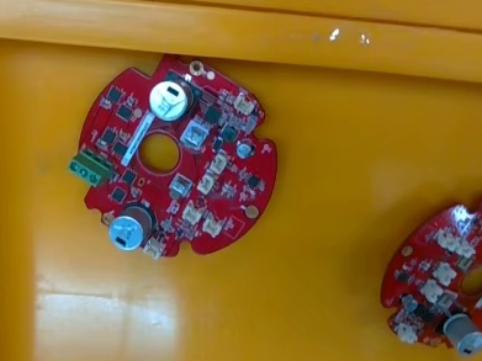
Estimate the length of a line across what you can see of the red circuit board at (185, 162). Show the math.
Physical span: about 9.0 cm
Opposite edges: (94, 104), (262, 212)
Span in pixels = sqrt((262 - 94)^2 + (212 - 104)^2) = 200 px
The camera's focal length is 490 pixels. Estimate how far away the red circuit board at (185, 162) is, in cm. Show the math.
Depth = focal length * physical span / span in pixels = 490 * 9.0 / 200 = 22.1 cm
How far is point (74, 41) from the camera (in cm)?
15.0
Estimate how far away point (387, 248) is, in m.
0.250
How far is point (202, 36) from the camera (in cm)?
15.0
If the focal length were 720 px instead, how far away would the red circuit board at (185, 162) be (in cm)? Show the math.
Depth = focal length * physical span / span in pixels = 720 * 9.0 / 200 = 32.4 cm
